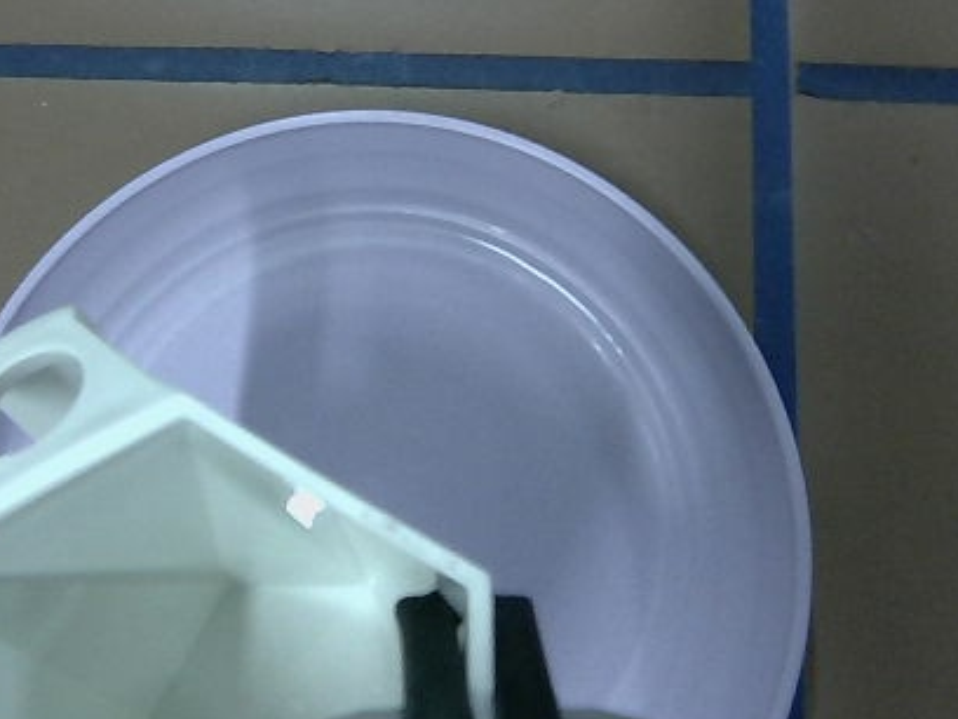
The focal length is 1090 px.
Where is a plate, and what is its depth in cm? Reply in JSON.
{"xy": [421, 301], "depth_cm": 27.4}
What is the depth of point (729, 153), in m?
0.28
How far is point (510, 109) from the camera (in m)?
0.29
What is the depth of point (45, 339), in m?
0.20
